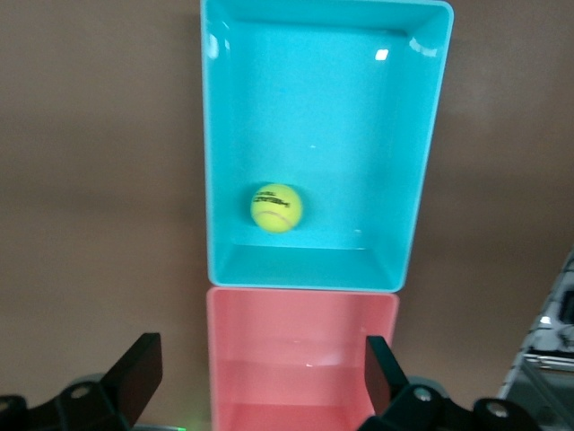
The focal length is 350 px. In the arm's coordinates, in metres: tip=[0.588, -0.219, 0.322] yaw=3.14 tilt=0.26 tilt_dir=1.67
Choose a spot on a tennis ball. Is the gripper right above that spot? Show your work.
Tennis ball: at (275, 207)
Spot straight below the gripper: (271, 173)
Error right in the image ≈ 0.005 m
Error up in the image ≈ -0.029 m
Image right, in the arm's axes = (cos(yaw), sin(yaw)) = (cos(3.14), sin(3.14)) = (-1.000, 0.002)
Image up, in the arm's axes = (-sin(yaw), cos(yaw)) = (-0.002, -1.000)
Move = error right × image right + error up × image up = 0.005 × (-1.000, 0.002) + (-0.029) × (-0.002, -1.000) = (-0.005, 0.029) m
Goal = tip + move = (0.588, -0.219) + (-0.005, 0.029) = (0.583, -0.190) m
Distance to move = √((-0.005)² + 0.029²) = 0.029 m
Lined up (within 0.02 m)? 0.029 ≥ 0.02, so no
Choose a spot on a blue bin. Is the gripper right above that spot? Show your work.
Blue bin: at (214, 179)
Spot straight below the gripper: (271, 173)
Error right in the image ≈ -0.060 m
Error up in the image ≈ 0.018 m
Image right, in the arm's axes = (cos(yaw), sin(yaw)) = (cos(3.14), sin(3.14)) = (-1.000, 0.002)
Image up, in the arm's axes = (-sin(yaw), cos(yaw)) = (-0.002, -1.000)
Move = error right × image right + error up × image up = -0.060 × (-1.000, 0.002) + 0.018 × (-0.002, -1.000) = (0.060, -0.018) m
Goal = tip + move = (0.588, -0.219) + (0.060, -0.018) = (0.648, -0.237) m
Distance to move = √(0.060² + (-0.018)²) = 0.063 m
Lined up (within 0.02 m)? 0.063 ≥ 0.02, so no
